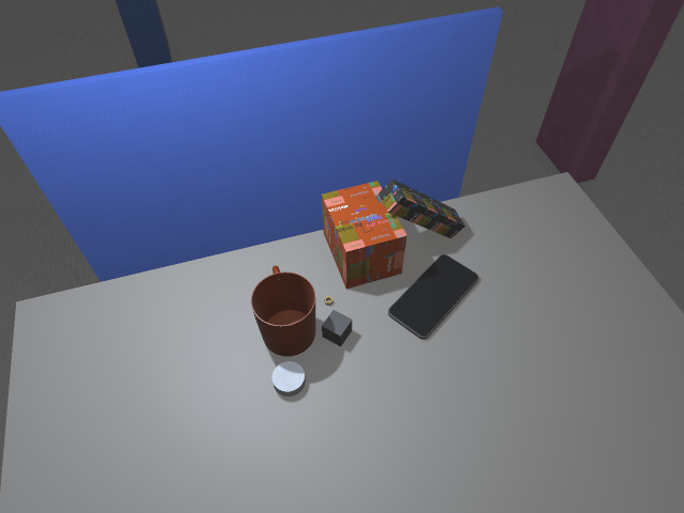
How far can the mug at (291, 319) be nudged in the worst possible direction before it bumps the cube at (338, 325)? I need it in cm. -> 0.9
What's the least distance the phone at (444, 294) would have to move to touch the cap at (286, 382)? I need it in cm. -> 16.2
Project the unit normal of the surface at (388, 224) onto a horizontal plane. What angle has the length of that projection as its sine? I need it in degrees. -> 0
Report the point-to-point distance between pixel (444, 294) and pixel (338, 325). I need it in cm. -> 18.5
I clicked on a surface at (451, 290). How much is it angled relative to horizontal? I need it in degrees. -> 0
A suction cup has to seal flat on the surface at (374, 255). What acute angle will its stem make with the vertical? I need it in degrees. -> 90
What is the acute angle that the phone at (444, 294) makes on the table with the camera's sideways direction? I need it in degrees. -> 49
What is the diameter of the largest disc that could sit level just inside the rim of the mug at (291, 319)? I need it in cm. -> 8.8
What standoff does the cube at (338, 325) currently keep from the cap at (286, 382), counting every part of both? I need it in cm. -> 6.3
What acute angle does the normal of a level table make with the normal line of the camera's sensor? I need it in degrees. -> 38
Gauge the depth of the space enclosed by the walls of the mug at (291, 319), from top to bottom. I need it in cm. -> 9.4
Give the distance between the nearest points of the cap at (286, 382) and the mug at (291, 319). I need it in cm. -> 1.6
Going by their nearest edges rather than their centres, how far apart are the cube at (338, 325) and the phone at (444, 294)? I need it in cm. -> 6.3
